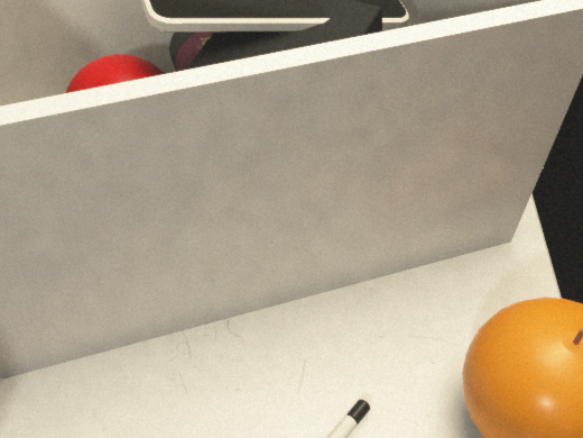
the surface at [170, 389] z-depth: 405 mm
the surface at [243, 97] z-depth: 313 mm
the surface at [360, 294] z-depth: 448 mm
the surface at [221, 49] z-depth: 426 mm
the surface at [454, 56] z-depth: 338 mm
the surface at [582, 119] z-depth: 1477 mm
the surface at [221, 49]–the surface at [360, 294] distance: 157 mm
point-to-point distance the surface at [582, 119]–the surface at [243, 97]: 1299 mm
